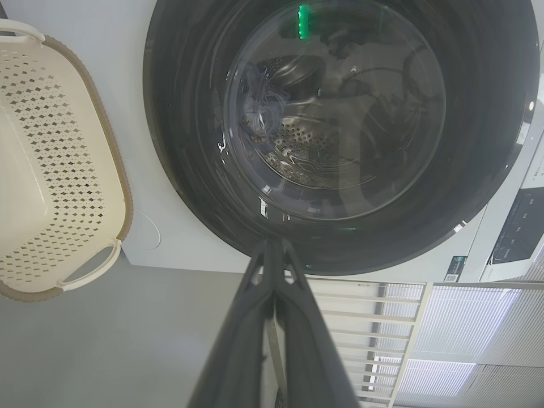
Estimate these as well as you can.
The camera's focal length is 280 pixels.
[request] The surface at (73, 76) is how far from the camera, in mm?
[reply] 380 mm
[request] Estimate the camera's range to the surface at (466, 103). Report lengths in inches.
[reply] 12.1 in
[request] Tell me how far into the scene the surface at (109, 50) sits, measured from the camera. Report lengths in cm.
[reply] 37.7 cm
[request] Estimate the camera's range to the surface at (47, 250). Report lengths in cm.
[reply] 40.8 cm
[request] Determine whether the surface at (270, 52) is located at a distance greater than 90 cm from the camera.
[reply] No
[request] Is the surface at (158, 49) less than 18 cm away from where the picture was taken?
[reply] No
